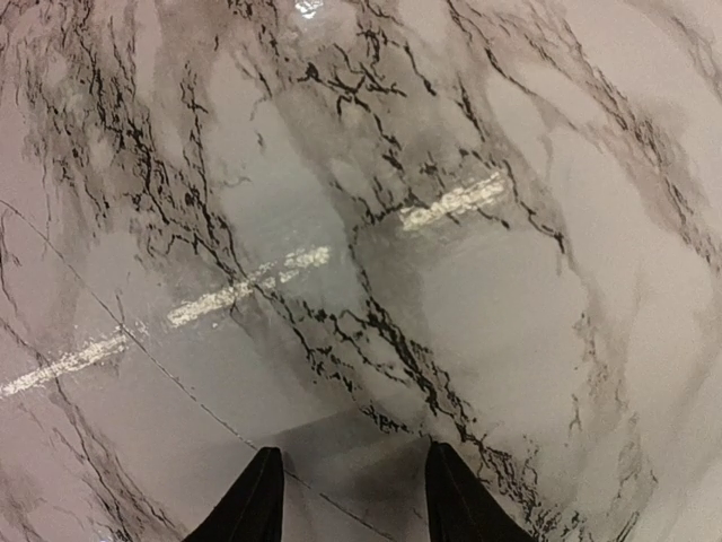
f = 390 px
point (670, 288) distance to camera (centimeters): 9.0
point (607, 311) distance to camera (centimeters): 9.1
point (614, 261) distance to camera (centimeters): 9.0
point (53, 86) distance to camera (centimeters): 9.2
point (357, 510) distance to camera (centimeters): 9.6
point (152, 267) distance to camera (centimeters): 9.4
